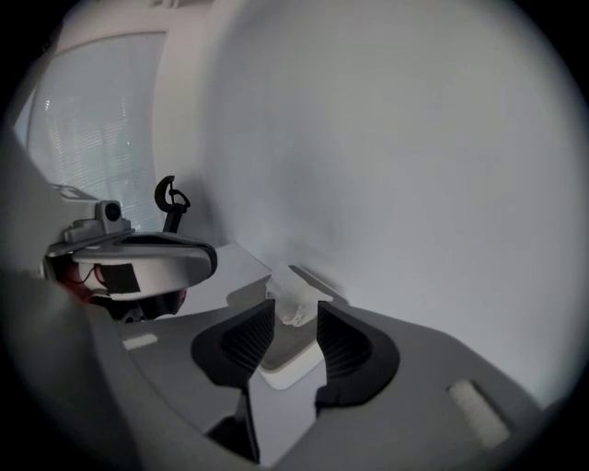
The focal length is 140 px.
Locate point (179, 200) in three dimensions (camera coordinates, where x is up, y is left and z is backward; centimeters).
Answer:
(19.1, 66.2, -65.0)

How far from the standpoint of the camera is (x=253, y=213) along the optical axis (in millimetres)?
335

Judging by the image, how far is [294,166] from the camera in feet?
0.631

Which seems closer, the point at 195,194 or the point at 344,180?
the point at 344,180

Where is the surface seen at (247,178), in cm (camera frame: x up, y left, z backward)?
(13.0, 11.4, -30.4)

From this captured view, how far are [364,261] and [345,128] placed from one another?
0.505 ft

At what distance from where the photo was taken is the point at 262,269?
35.9 centimetres

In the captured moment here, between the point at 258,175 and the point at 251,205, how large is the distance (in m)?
0.084

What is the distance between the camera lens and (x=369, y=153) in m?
0.116

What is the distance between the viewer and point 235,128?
0.281 metres

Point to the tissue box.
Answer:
(277, 367)

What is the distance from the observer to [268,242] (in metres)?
0.320

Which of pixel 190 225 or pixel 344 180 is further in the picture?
pixel 190 225

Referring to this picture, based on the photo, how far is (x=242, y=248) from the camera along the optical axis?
0.439m

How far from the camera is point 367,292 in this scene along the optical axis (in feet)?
0.548

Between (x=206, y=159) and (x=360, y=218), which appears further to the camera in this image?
(x=206, y=159)

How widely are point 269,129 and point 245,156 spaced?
0.107 meters
